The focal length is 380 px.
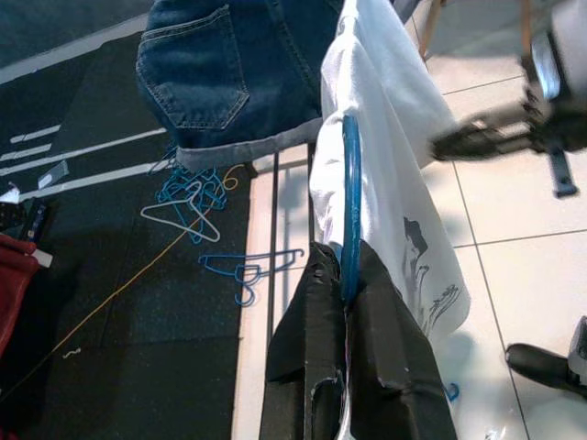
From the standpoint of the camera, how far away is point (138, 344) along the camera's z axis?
1076 millimetres

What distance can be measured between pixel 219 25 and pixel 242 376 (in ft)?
2.707

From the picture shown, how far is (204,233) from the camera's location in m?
1.215

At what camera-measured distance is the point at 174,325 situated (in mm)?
1075

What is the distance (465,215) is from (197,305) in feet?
2.653

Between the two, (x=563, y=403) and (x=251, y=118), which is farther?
(x=563, y=403)

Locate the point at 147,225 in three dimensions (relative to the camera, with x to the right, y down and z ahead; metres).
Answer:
(-0.528, 0.027, 1.297)

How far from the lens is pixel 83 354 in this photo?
3.636 feet

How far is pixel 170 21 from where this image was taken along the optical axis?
1.352ft

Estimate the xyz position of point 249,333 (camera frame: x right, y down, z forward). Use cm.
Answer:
(-12.9, 31.4, 100.6)

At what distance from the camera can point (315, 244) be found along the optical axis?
9.2 centimetres

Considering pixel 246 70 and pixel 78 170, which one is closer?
pixel 246 70

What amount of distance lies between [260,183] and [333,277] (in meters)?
1.201

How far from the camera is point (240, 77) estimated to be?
0.463 m

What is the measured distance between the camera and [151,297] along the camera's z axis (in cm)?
114.5

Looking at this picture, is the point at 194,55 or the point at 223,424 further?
the point at 223,424

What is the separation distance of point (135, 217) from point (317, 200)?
1.352 meters

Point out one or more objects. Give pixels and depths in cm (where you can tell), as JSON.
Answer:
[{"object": "blue hanger", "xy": [350, 183]}, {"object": "dark floor mat", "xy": [111, 321], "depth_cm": 114.0}]
